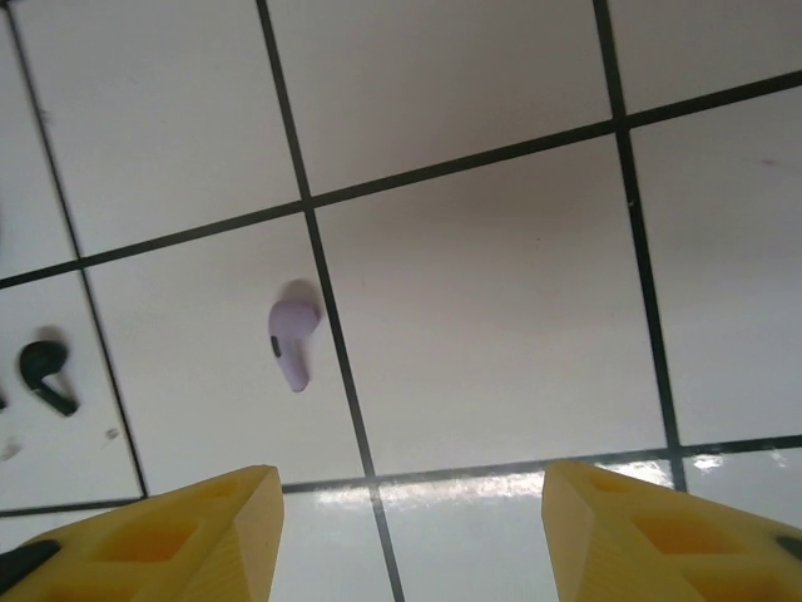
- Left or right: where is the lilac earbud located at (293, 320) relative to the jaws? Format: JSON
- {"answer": "left"}
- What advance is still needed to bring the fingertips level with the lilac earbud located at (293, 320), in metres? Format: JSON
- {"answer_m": 0.082}
